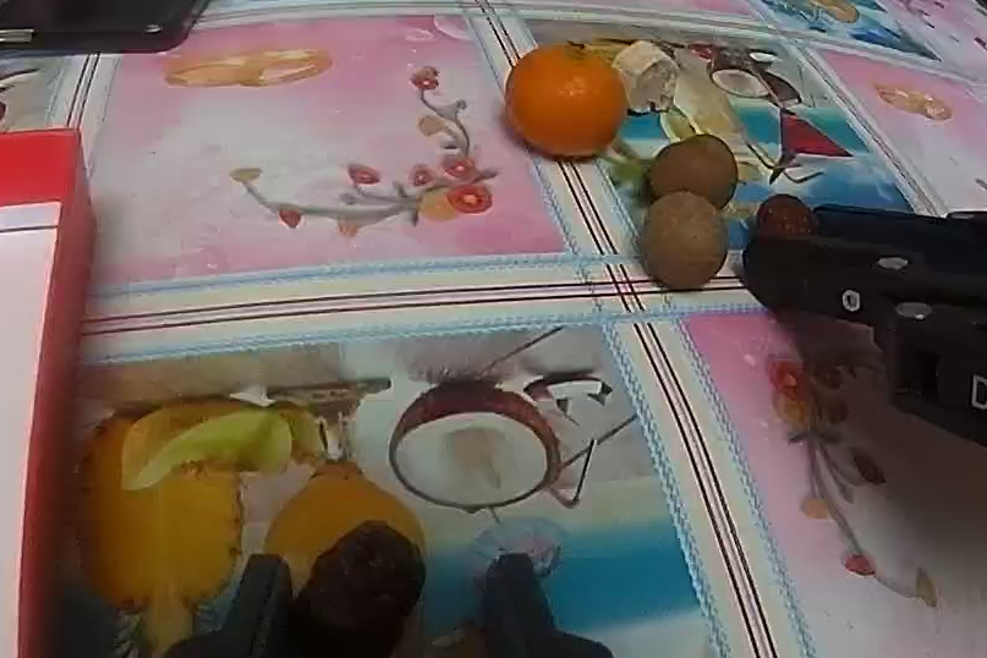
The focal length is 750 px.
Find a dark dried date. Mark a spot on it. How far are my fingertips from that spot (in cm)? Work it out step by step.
Where the fingertips would meet: pixel (383, 579), depth: about 13.1 cm
Dark dried date: pixel (357, 596), depth: about 11.5 cm
Ahead = object depth - fingertip depth = 11.5 - 13.1 = -1.6 cm
Right of the fingertips: about -0.4 cm
Down from the fingertips: about -0.1 cm
Straight-line distance = sqrt(ahead^2 + right^2 + down^2) = sqrt((-1.6)^2 + (-0.4)^2 + (-0.1)^2) = 1.7 cm
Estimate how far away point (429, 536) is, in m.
0.137
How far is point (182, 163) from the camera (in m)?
0.199
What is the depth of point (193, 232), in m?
0.182
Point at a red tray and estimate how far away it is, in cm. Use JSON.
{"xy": [55, 324], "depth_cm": 12.9}
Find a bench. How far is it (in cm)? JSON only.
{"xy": [349, 177], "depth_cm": 19.7}
